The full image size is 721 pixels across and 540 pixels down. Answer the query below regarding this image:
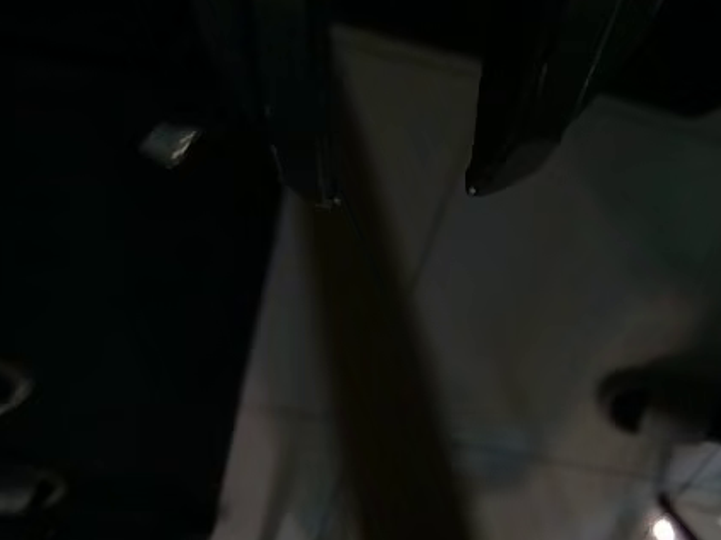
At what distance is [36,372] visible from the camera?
0.989 meters

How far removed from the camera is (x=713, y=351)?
99.3 centimetres

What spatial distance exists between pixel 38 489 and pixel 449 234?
815mm

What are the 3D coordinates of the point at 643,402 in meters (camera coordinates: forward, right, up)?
(1.007, 0.415, -0.195)

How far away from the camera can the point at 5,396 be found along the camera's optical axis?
1.003m

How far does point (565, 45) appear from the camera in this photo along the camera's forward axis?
7.3 cm

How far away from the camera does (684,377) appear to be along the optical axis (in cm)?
101.5

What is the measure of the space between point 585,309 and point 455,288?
0.186 m

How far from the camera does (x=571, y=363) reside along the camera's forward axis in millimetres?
1005

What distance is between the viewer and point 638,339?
981mm

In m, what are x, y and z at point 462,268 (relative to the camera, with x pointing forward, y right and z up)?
(0.907, 0.135, 0.002)

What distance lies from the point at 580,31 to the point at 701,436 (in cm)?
112.8

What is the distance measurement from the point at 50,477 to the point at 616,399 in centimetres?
92.9

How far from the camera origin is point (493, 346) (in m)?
0.982

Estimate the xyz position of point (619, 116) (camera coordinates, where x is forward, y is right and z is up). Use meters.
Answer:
(0.812, 0.305, 0.181)

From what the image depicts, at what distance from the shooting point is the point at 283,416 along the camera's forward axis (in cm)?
105.5
